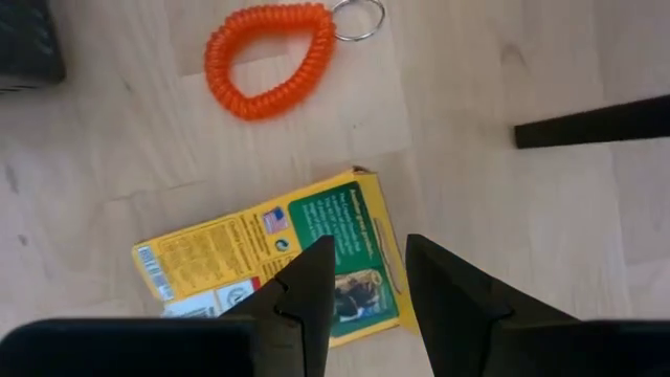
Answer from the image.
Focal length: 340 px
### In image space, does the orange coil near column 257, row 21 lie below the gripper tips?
no

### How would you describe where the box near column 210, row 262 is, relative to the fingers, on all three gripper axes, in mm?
66 millimeters left, then 26 millimeters down, then 31 millimeters forward

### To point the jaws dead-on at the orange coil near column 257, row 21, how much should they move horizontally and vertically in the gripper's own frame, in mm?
44 millimeters left, then 72 millimeters up

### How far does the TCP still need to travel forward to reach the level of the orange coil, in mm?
63 millimeters

